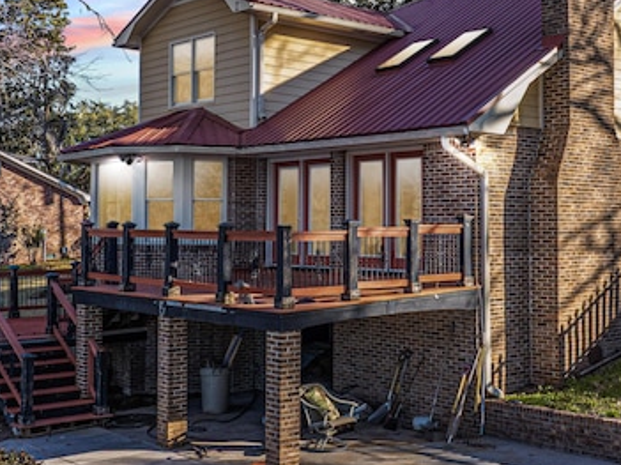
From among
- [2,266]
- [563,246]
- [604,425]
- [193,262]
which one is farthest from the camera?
[2,266]

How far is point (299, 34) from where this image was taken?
17.3 meters

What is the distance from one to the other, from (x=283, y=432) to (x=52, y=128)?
140ft

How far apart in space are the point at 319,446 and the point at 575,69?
7.22 metres

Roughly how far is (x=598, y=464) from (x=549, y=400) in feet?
5.53

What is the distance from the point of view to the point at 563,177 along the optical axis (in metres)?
13.5

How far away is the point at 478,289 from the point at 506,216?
54.1 inches

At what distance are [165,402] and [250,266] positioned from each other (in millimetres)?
3867

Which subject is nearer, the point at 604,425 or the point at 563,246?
the point at 604,425

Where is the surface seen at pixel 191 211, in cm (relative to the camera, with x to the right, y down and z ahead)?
(-228, -42, 1663)

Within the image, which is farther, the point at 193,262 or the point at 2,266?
the point at 2,266

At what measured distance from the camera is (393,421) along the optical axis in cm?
1369

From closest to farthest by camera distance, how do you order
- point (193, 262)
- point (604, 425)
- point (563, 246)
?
1. point (604, 425)
2. point (563, 246)
3. point (193, 262)

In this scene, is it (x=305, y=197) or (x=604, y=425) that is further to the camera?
(x=305, y=197)

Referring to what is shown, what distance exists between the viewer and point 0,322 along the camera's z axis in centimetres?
1503

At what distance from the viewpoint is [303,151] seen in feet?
51.8

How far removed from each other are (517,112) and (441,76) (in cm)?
179

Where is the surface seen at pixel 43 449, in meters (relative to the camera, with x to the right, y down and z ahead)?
(-3.90, 3.18, 13.00)

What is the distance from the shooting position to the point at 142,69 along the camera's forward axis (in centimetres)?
1973

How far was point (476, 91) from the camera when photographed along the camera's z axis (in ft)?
43.4

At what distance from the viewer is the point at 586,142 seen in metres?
13.8

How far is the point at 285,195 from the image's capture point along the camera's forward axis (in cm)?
1689

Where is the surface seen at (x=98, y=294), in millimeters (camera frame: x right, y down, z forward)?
(-3494, 1012, 14436)
